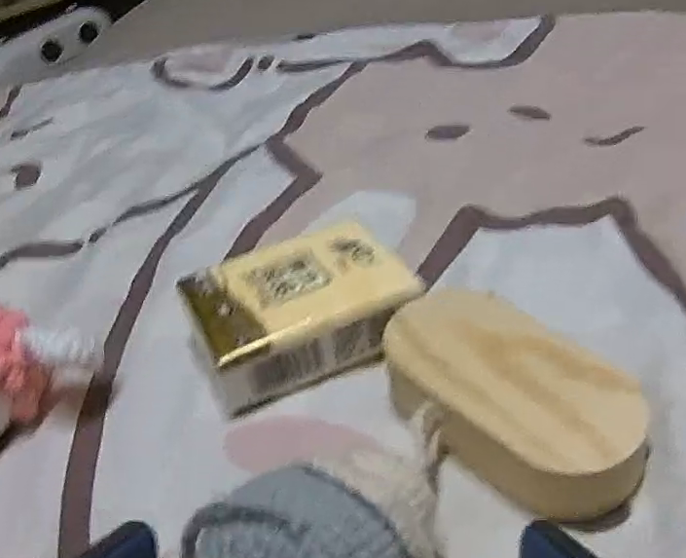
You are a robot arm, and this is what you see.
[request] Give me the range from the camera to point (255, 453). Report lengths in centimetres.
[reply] About 21.8 centimetres
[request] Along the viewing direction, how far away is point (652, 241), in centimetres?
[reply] About 26.7 centimetres
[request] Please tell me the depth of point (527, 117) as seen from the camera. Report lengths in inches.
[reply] About 14.6 inches
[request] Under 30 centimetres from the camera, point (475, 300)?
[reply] Yes
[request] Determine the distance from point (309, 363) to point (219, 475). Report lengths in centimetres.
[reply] About 4.8 centimetres
